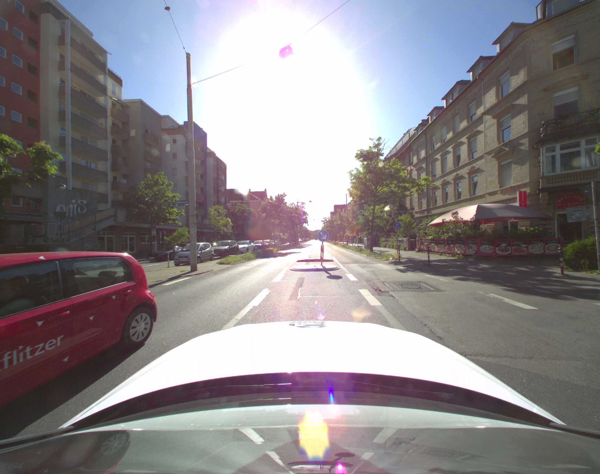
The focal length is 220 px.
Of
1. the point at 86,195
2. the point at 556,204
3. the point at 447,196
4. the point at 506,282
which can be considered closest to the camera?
the point at 506,282

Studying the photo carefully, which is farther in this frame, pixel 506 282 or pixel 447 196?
pixel 447 196

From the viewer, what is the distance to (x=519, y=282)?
717cm

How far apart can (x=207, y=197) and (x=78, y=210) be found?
111 ft

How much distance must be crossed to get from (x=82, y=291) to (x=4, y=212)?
20080mm

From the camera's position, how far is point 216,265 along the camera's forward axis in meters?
14.8

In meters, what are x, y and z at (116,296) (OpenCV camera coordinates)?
(-2.49, 0.80, 2.97)

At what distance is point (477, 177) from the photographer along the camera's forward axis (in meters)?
22.2

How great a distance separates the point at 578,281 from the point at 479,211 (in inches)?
349

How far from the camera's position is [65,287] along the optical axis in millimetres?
2810

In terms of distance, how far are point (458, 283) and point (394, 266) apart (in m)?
4.80

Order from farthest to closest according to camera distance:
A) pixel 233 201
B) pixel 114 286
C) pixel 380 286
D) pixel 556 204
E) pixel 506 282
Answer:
pixel 233 201 > pixel 556 204 > pixel 506 282 > pixel 380 286 > pixel 114 286

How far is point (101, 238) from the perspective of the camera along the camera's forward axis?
984 inches

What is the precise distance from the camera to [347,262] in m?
14.4

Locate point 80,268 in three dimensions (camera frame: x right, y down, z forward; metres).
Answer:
(-2.95, 0.43, 2.96)

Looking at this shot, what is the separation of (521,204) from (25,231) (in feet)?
110

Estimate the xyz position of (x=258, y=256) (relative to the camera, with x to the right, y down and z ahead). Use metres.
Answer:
(-4.34, 1.93, 21.33)

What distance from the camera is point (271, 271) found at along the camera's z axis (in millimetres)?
10628

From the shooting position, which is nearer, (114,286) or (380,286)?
(114,286)

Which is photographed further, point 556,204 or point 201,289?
point 556,204

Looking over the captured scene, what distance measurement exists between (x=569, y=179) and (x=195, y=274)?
22.8 m

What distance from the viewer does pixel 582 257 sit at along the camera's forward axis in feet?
29.4

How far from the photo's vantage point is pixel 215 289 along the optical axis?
23.7 ft
